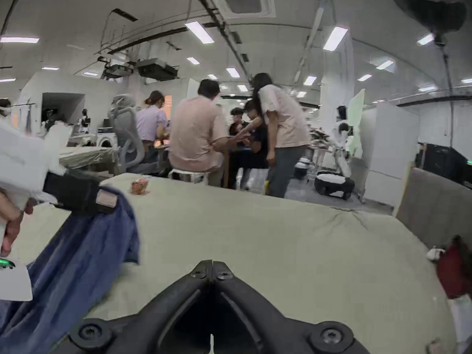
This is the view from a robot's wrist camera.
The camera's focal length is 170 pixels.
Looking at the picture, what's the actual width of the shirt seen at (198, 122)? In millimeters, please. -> about 487 mm
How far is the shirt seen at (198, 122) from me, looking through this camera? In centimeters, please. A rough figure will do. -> about 136 cm
